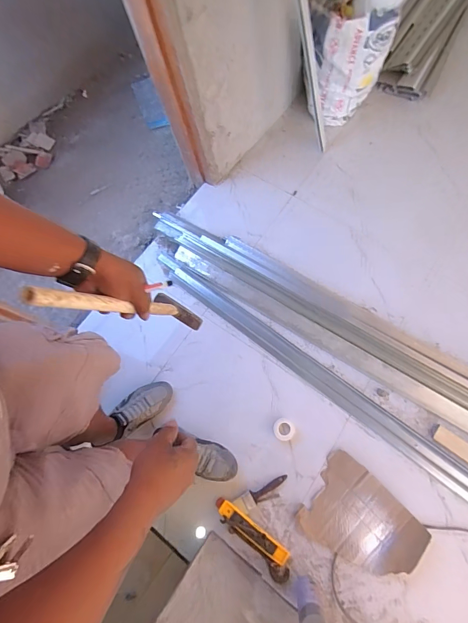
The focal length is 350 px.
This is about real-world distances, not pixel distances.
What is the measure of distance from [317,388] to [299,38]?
3.953ft

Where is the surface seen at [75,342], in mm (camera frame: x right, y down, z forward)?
(-293, 55, 692)

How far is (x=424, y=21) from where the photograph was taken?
1420mm

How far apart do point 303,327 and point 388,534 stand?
2.092 feet

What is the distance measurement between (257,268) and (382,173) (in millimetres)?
682

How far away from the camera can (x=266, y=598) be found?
0.91m

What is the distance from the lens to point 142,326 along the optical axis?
1.21 m

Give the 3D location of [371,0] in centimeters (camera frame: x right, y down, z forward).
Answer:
(44.3, -100.4, 101.4)

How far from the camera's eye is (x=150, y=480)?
0.44 metres

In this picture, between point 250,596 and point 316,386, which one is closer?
point 250,596

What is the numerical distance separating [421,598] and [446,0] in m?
2.35

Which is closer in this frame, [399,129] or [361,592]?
[361,592]

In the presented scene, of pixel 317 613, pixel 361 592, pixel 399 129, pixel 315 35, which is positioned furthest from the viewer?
pixel 399 129

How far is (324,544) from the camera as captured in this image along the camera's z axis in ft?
3.27

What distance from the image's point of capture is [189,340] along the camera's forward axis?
121.5 cm

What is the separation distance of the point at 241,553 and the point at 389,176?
55.73 inches

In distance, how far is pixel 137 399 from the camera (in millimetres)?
1126

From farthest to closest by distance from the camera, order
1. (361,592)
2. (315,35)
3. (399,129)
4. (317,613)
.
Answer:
(399,129), (315,35), (361,592), (317,613)

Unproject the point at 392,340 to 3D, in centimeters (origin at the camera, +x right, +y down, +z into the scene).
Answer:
(52.3, 9.3, 109.2)

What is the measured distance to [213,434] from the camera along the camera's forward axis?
1.12 m

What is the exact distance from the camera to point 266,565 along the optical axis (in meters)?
1.00

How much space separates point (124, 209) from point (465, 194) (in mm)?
1401

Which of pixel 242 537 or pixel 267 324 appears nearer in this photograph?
pixel 242 537
